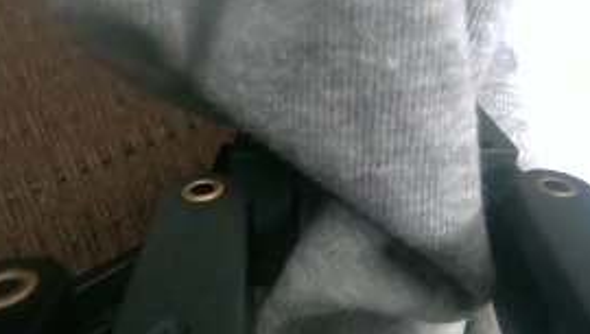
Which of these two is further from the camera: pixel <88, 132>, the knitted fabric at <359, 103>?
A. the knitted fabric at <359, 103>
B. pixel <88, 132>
B
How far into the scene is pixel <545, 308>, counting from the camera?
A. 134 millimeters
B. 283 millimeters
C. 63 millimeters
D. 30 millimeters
C
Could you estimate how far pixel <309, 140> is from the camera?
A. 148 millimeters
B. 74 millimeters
B
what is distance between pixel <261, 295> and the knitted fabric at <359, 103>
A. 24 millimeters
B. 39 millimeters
B
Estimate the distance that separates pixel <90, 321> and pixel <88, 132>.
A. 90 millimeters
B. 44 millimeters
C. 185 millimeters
C
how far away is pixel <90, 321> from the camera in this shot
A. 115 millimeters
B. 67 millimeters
B
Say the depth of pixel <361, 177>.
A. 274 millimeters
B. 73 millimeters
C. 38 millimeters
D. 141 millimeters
B
